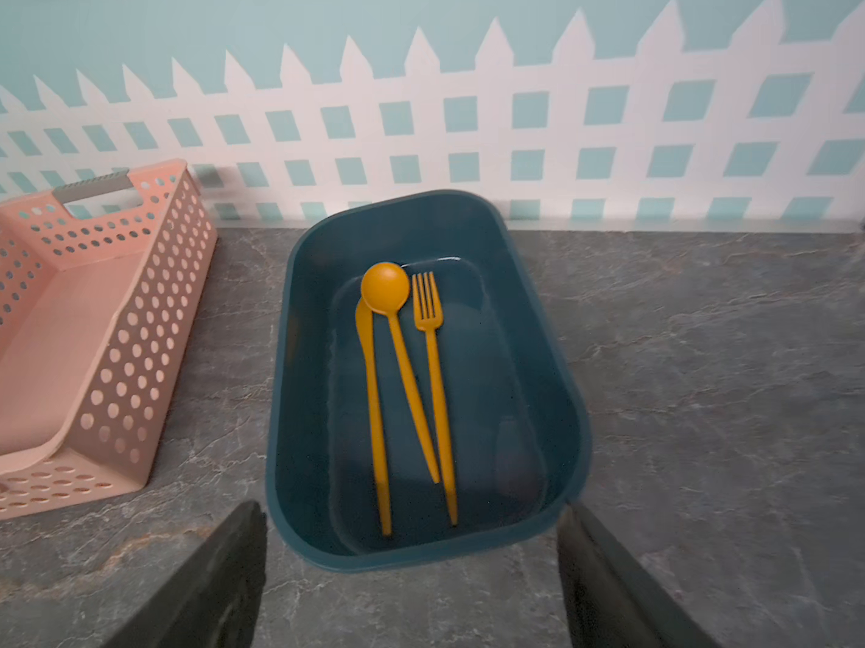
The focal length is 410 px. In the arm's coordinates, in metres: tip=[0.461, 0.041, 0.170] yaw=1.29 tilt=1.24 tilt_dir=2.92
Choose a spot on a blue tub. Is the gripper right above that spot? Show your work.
Blue tub: pixel (526, 351)
Spot straight below the gripper: (459, 631)
Error right in the image ≈ 0.058 m
Error up in the image ≈ 0.132 m
Image right, in the arm's axes = (cos(yaw), sin(yaw)) = (cos(1.29), sin(1.29)) = (0.277, 0.961)
Image up, in the arm's axes = (-sin(yaw), cos(yaw)) = (-0.961, 0.277)
Move = error right × image right + error up × image up = 0.058 × (0.277, 0.961) + 0.132 × (-0.961, 0.277) = (-0.111, 0.092) m
Target = tip + move = (0.461, 0.041) + (-0.111, 0.092) = (0.350, 0.133) m
Length of the move = √((-0.111)² + 0.092²) = 0.144 m
Lined up (within 0.02 m)? 0.144 ≥ 0.02, so no
